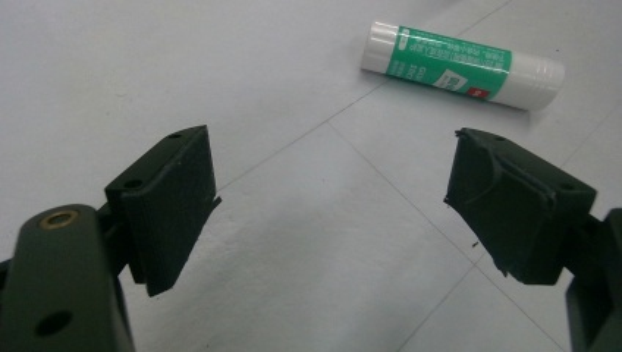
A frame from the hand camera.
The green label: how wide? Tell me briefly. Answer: 0.9 in, roughly.
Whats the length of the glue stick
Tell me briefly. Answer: Estimated 3.8 in.
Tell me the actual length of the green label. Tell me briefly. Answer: Probably 2.2 in.
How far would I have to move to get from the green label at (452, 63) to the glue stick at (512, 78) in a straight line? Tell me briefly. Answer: Around 1.1 in, point to point.
